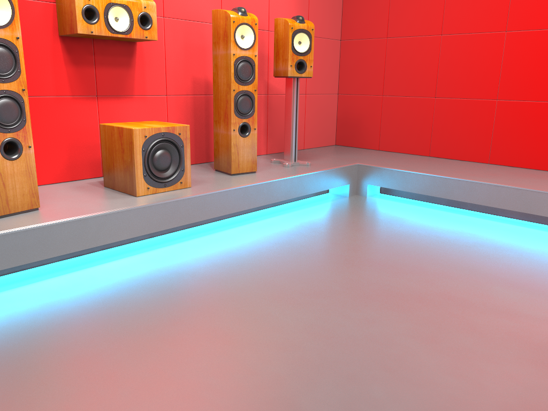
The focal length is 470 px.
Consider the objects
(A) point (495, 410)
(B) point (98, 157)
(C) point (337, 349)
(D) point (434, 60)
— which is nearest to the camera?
(A) point (495, 410)

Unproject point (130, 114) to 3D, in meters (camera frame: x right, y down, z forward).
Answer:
(-0.92, -0.59, 3.07)

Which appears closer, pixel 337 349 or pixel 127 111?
pixel 337 349

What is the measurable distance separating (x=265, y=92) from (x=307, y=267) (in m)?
2.09

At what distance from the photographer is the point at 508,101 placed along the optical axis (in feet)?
11.9

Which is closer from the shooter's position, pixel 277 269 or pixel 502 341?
pixel 502 341

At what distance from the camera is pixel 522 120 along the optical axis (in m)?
3.58

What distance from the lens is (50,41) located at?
2628 millimetres

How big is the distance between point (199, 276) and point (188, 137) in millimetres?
904

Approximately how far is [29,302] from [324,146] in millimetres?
3283

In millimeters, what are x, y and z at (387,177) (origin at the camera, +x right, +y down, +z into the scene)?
(848, -210, 3539)

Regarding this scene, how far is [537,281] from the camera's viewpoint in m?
2.15

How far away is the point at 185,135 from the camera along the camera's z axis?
2.66m

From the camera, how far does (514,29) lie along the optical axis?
11.5 ft

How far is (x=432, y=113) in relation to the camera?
13.3ft

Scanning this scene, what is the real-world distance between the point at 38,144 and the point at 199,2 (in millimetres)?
1470

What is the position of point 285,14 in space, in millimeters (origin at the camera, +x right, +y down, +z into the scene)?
(95, -1577, 3924)

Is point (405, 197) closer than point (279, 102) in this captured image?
Yes

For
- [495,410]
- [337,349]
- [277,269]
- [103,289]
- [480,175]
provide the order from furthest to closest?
1. [480,175]
2. [277,269]
3. [103,289]
4. [337,349]
5. [495,410]

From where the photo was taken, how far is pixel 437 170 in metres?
3.47

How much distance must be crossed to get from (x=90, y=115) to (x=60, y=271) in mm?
1109

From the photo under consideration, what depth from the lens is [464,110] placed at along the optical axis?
386 cm

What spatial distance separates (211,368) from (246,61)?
6.91 ft
